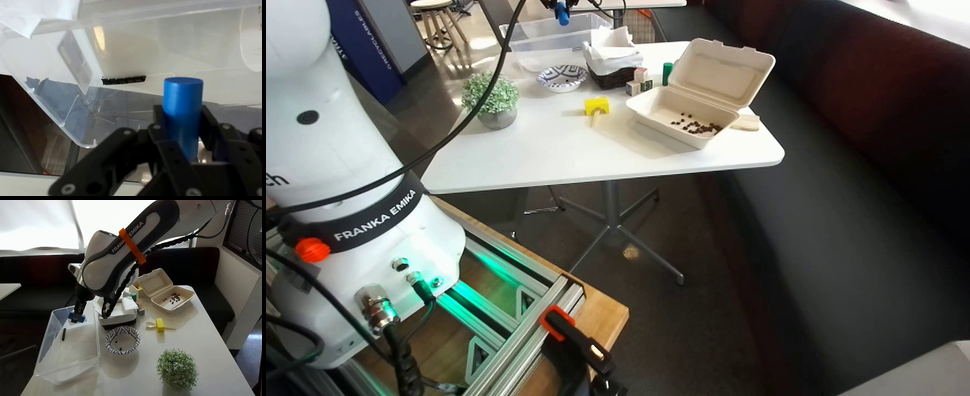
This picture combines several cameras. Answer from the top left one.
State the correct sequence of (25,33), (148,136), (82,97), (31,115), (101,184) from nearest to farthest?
(101,184) < (148,136) < (25,33) < (82,97) < (31,115)

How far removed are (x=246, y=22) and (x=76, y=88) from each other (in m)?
0.27

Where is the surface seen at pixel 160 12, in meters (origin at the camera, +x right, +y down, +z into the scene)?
(0.020, -0.057, 0.133)

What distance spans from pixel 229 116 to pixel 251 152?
0.30m

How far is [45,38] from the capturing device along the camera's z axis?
0.29 meters

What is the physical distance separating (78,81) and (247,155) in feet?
0.79

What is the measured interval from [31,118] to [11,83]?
30.4 cm

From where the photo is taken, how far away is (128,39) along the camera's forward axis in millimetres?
280

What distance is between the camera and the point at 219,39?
0.27 metres

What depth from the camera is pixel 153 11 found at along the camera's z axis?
0.436 feet

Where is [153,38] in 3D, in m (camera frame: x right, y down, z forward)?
(0.032, -0.082, 0.277)

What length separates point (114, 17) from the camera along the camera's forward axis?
0.451 ft

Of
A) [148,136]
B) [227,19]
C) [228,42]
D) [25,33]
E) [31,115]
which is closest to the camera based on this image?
[148,136]

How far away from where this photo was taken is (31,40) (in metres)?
0.29

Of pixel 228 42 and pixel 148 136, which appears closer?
pixel 148 136

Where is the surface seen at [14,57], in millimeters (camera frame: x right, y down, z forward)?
(-181, -63, 323)

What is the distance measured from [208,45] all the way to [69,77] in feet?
0.74

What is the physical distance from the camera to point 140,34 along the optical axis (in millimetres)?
272

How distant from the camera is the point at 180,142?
14.6cm

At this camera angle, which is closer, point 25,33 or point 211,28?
point 25,33

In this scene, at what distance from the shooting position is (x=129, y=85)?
358 mm

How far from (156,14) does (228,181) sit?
0.354 feet

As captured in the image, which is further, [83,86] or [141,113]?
[141,113]
